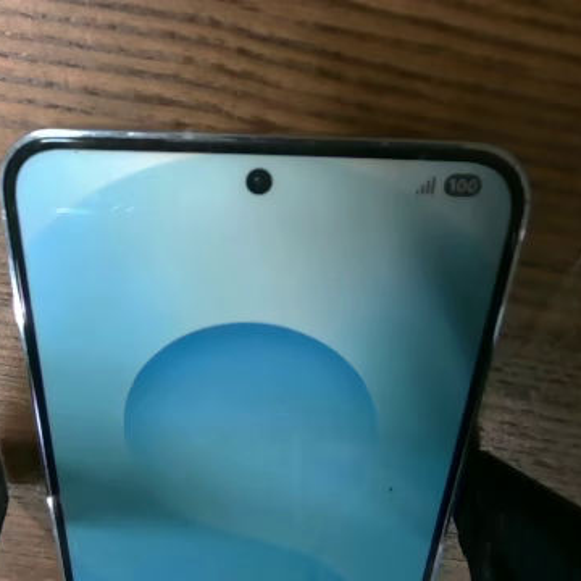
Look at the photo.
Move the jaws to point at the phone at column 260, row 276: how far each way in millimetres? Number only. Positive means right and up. (+4, +40)
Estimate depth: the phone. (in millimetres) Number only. 78
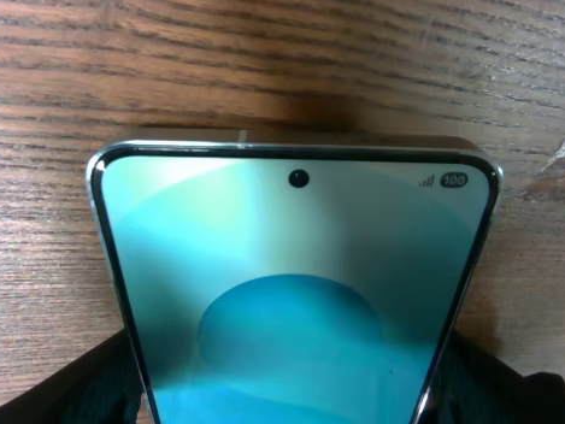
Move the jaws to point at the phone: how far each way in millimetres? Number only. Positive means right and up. (+1, +34)
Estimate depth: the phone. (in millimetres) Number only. 72
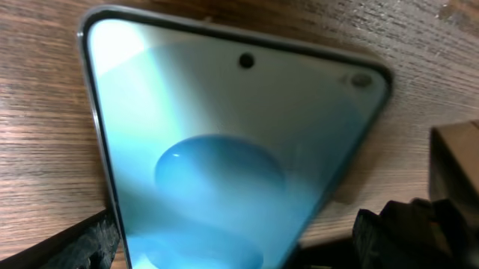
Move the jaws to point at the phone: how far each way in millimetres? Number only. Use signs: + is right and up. (-1, +44)
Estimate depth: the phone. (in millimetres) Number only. 81
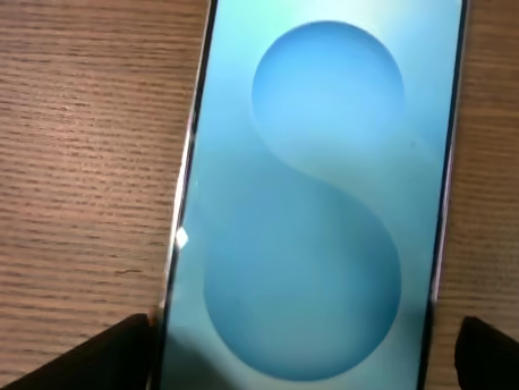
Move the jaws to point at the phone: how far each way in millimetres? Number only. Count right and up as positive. (+0, +20)
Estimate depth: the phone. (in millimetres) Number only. 99
